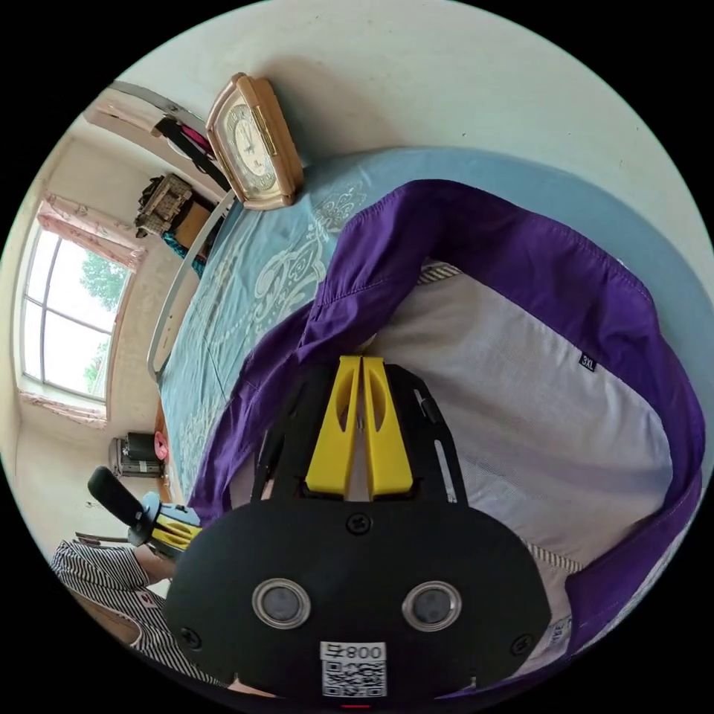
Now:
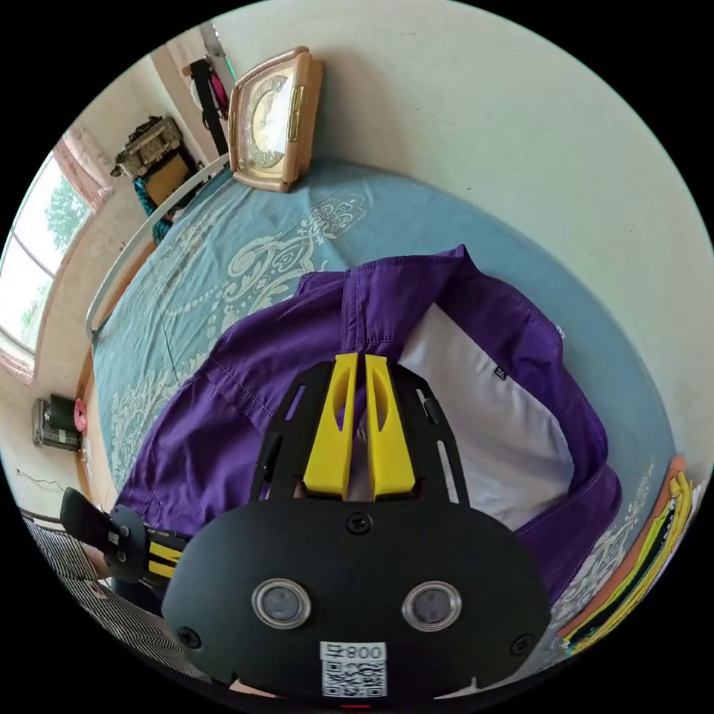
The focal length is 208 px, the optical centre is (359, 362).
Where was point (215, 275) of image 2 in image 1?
[245, 301]
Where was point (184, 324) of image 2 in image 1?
[227, 351]
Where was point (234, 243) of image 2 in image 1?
[256, 266]
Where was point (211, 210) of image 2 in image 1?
[234, 243]
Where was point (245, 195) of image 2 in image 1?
[258, 220]
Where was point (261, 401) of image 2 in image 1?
hidden
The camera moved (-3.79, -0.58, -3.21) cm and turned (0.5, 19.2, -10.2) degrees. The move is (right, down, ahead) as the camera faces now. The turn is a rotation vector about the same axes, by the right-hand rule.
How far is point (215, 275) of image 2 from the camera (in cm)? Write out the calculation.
Match in image 1: (245, 301)
Lens distortion: too large to triangulate
Depth by eye ≈ 27.7 cm
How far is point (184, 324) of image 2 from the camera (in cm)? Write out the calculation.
Match in image 1: (227, 351)
Lens distortion: too large to triangulate
Depth by eye ≈ 26.1 cm
